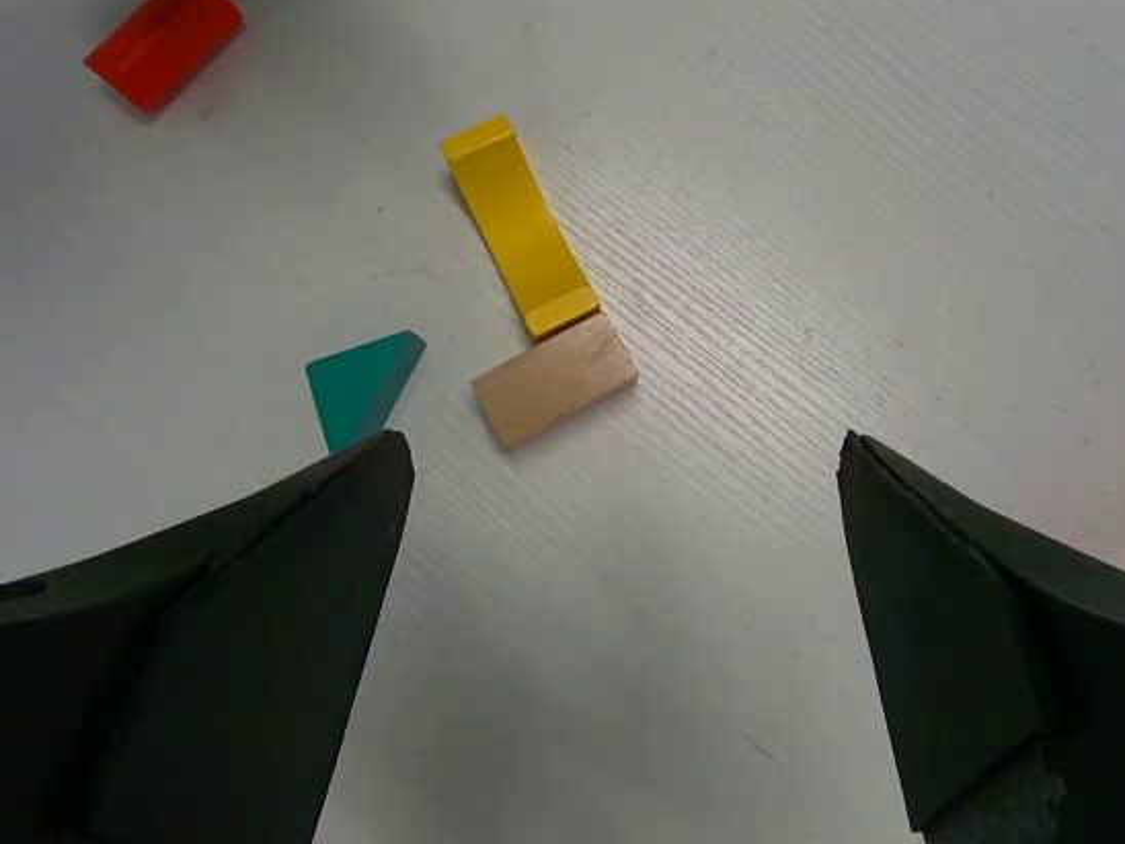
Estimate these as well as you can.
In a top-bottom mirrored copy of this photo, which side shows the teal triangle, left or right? Left
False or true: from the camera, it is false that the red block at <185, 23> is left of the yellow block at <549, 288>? False
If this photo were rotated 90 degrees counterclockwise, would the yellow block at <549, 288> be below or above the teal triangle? Above
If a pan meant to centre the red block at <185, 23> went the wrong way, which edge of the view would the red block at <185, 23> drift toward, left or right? Left
